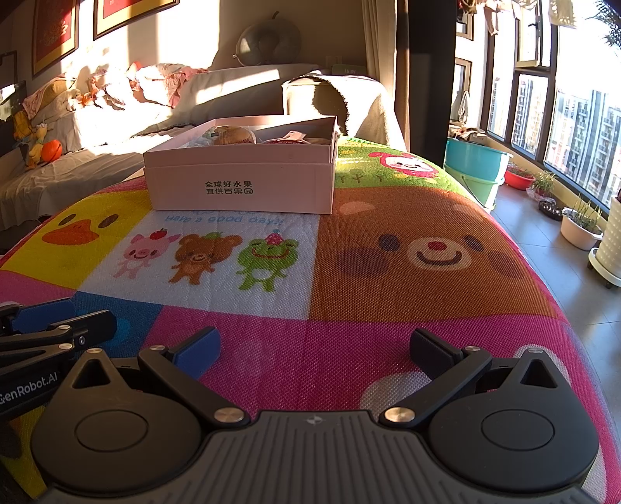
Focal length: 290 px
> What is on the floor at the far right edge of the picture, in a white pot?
A potted plant
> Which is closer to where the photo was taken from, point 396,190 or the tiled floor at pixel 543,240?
point 396,190
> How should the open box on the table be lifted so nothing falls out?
Keep it level, gripping its sides
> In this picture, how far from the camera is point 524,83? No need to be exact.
approximately 204 cm
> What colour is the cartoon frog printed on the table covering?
Green
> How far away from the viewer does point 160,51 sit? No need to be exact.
approximately 120 cm
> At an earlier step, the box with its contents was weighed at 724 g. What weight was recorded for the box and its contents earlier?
The box and its contents weighed 724 g.
